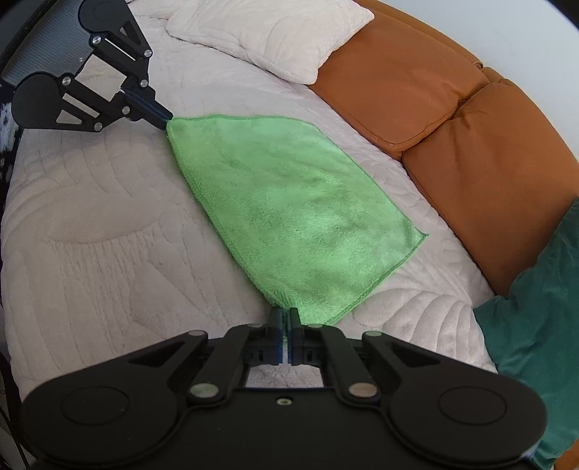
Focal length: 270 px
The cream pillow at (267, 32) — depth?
Depth: 400 millimeters.
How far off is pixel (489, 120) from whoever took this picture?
It's 395 millimeters away.
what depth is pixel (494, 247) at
About 372 millimeters.
